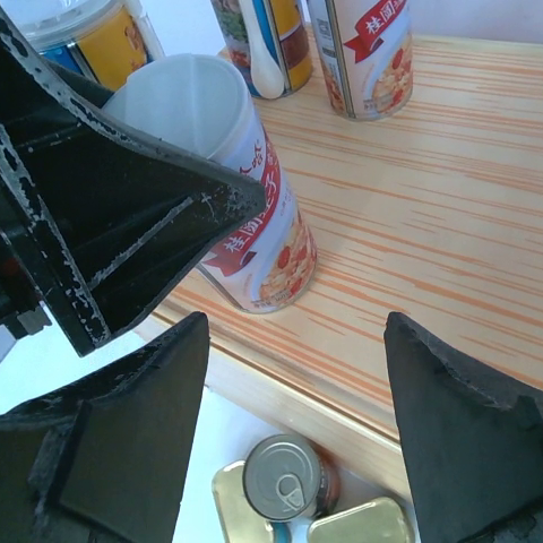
Panning which way, right or left, would be a mistake if you want the white lid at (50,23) centred in the shot?

right

Would shifting the white lid to the right, in the camera's view, reduce its clearance from the white-lidded can at (363,42)?

yes

Scanning the photo bottom row first and moving up, which gets encountered earlier, the dark can at (291,480) or the white-lidded can at (363,42)?

the dark can

Would the gold tin at (379,520) get closer to the centre if the camera's view shifted left?

no

